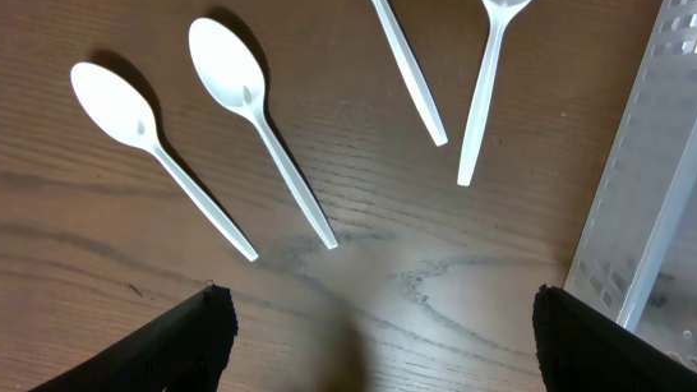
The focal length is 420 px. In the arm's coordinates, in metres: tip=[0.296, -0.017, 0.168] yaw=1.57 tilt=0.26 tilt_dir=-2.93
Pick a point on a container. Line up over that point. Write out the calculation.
Container: pixel (682, 188)
Spot straight below the gripper: (392, 158)
Offset right in the image: about 0.127 m
Offset up in the image: about 0.008 m (measured parallel to the ground, though from here the point appears below the landing spot)
Image right, in the arm's axes = (cos(yaw), sin(yaw)) = (cos(1.57), sin(1.57)) = (0.001, 1.000)
Image up, in the arm's axes = (-sin(yaw), cos(yaw)) = (-1.000, 0.001)
Move = offset right * image right + offset up * image up = 0.127 * (0.001, 1.000) + 0.008 * (-1.000, 0.001) = (-0.008, 0.127) m
New position = tip + move = (0.296, -0.017) + (-0.008, 0.127) = (0.288, 0.110) m
Distance to move = sqrt((-0.008)^2 + 0.127^2) = 0.127 m
Already lined up (within 0.02 m)? 0.127 >= 0.02, so no
